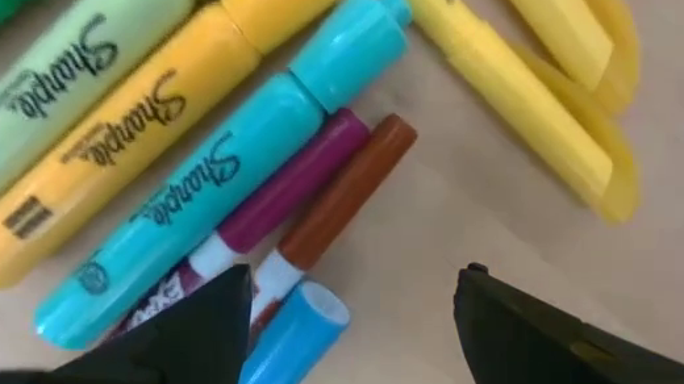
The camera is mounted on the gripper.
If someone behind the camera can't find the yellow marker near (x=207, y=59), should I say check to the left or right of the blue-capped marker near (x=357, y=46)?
left

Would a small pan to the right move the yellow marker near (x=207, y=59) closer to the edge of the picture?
yes

